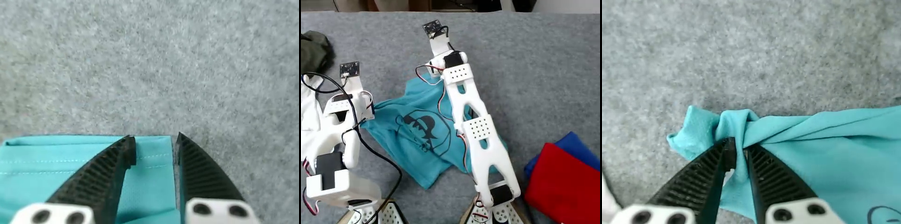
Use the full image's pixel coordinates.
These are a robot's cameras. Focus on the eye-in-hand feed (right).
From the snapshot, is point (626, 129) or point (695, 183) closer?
point (695, 183)

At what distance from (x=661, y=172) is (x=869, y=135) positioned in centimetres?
12.4

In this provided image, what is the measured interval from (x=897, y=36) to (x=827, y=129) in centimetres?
6.5

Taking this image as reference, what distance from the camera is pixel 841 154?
0.396 ft

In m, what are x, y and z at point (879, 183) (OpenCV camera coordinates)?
(0.076, 0.043, 0.122)

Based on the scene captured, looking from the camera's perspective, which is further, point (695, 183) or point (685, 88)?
point (685, 88)

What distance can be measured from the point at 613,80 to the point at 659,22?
4.3cm

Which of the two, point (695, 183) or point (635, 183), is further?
point (635, 183)

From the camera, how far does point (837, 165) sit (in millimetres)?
121

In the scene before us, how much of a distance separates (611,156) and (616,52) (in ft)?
0.204

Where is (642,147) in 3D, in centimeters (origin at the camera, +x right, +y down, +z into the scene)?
(-6.3, 2.3, 12.9)

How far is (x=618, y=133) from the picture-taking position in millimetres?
128

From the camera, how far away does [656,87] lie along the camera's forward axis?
0.403 feet

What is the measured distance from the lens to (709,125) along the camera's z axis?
119 millimetres

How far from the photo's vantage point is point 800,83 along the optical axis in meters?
0.122

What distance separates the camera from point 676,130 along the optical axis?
127 mm

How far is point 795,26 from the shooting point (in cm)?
11.8
